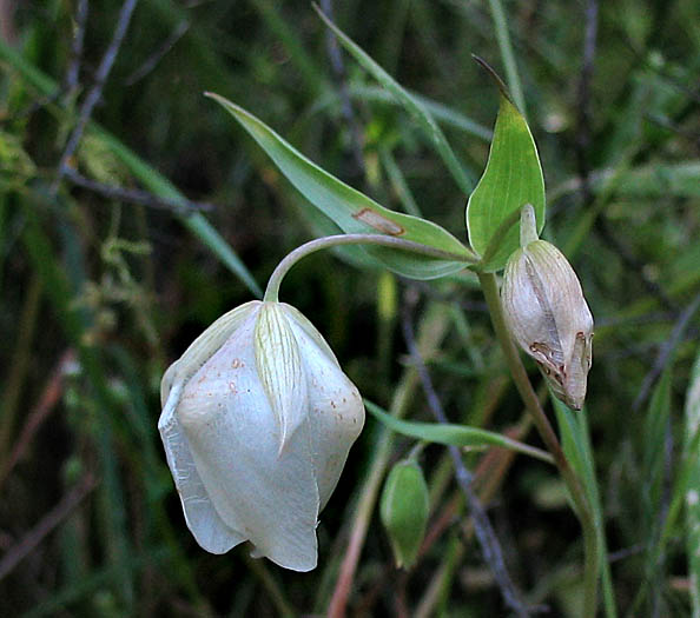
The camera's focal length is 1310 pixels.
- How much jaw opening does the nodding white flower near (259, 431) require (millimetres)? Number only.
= 22
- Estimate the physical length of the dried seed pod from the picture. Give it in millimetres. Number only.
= 19
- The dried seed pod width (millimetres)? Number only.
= 8
